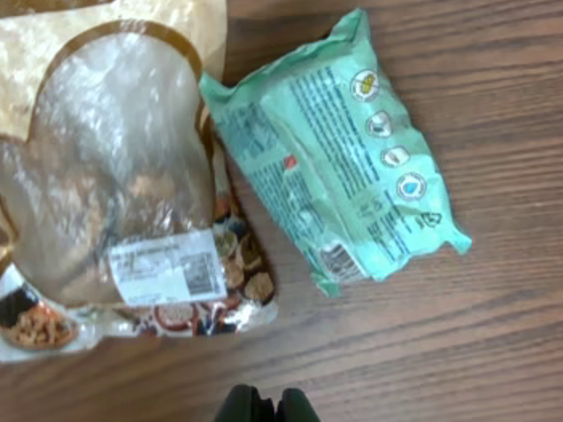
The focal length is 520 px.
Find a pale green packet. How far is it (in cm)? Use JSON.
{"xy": [324, 142], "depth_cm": 21.8}
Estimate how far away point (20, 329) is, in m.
0.257
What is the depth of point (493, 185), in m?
0.245
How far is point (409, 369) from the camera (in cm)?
29.1
